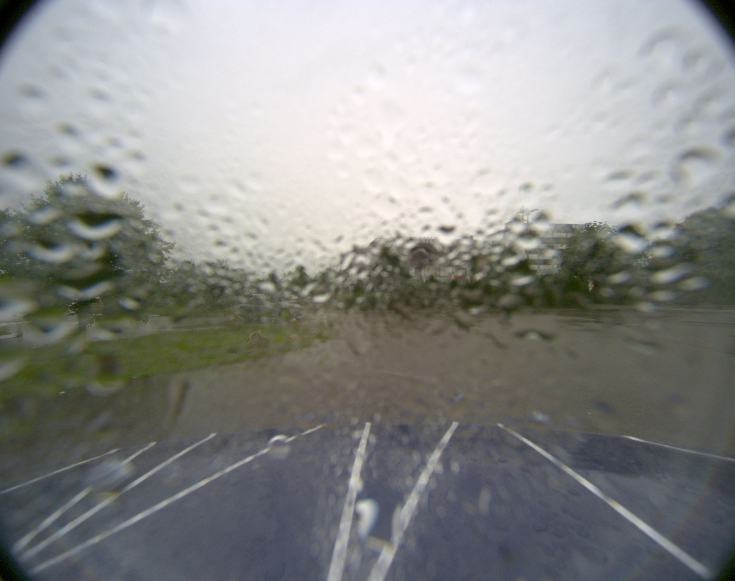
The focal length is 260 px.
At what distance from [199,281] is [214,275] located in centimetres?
180

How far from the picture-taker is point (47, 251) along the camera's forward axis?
6809 millimetres

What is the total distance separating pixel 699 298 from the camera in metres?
23.4

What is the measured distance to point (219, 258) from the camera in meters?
33.4

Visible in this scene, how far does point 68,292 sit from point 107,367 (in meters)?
4.79

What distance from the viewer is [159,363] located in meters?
6.21

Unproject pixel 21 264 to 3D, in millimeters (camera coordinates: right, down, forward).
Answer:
(-10184, -844, 7576)

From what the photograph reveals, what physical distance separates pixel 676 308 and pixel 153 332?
40914 mm

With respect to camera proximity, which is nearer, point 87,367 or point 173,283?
point 87,367

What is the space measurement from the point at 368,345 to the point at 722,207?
47.8 m

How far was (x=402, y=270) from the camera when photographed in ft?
97.9

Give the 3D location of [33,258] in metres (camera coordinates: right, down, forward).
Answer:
(-8.86, -0.92, 6.81)

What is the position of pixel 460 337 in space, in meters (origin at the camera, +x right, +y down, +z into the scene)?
(3.44, 1.64, 9.66)

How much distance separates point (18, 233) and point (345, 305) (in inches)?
850

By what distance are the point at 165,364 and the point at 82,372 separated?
1392 millimetres

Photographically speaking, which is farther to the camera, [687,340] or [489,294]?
[489,294]

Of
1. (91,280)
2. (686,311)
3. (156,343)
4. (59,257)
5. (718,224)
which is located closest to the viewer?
(59,257)

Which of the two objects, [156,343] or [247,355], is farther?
[156,343]

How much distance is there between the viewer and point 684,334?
9.50m

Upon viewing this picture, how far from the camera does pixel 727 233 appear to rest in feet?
92.8

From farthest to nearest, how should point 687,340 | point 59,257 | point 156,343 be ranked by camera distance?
1. point 156,343
2. point 687,340
3. point 59,257

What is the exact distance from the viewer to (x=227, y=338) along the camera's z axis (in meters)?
11.6

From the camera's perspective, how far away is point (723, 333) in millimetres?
9579
